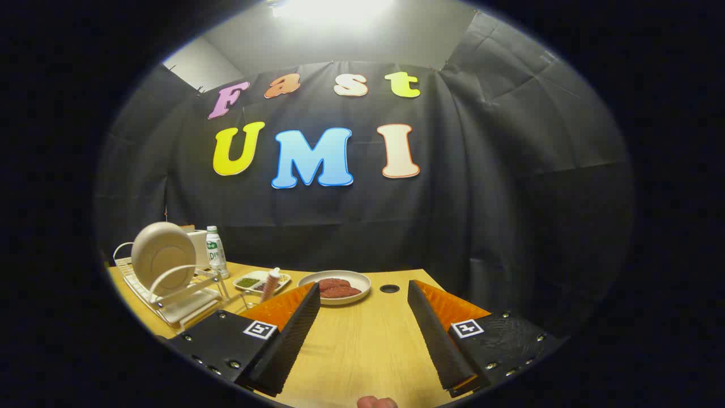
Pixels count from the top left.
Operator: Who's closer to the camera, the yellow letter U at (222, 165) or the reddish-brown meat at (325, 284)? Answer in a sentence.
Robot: The reddish-brown meat is nearer.
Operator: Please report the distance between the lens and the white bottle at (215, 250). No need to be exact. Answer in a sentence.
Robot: That's 16 inches.
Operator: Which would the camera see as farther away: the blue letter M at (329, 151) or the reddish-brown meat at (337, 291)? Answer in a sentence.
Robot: The blue letter M is more distant.
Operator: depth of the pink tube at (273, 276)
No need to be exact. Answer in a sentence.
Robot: The depth is 7 inches.
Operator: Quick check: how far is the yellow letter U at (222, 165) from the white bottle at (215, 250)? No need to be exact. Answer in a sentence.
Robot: I'd say 21 inches.
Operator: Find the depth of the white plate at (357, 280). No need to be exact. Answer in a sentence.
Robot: I'd say 20 inches.
